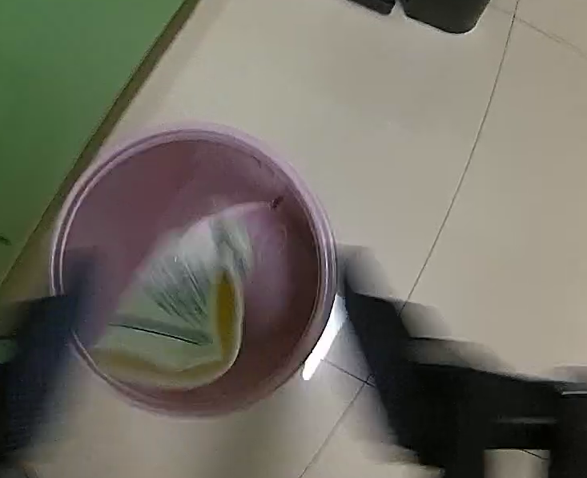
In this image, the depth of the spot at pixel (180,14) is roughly 67.0cm.
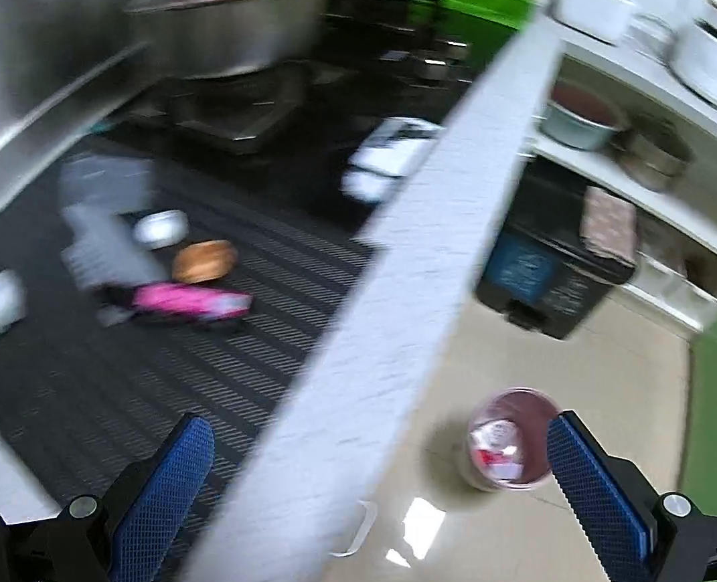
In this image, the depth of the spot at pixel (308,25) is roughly 36.8cm.
